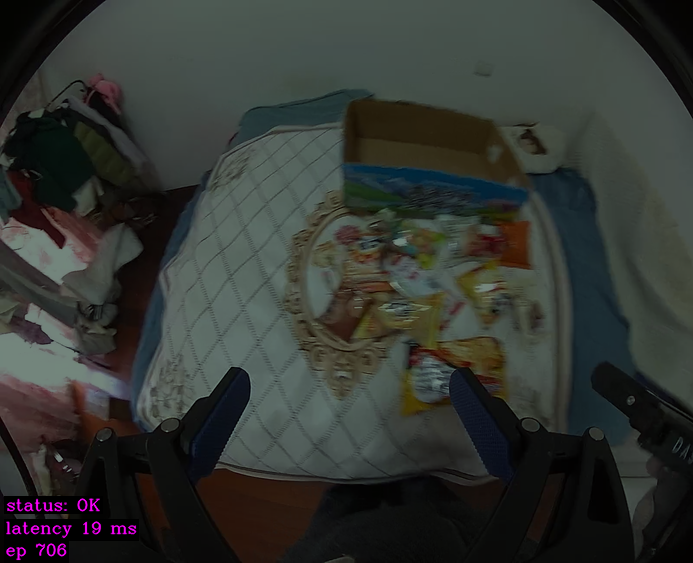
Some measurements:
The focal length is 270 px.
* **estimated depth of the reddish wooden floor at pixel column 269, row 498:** 880 mm
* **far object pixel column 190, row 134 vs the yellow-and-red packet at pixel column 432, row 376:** Pixel column 190, row 134
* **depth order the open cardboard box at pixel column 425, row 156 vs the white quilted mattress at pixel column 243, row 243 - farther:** The open cardboard box
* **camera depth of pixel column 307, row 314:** 383 mm
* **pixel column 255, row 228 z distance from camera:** 438 mm
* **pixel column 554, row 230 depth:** 439 mm
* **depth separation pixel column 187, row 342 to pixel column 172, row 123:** 643 mm
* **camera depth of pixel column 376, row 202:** 397 mm
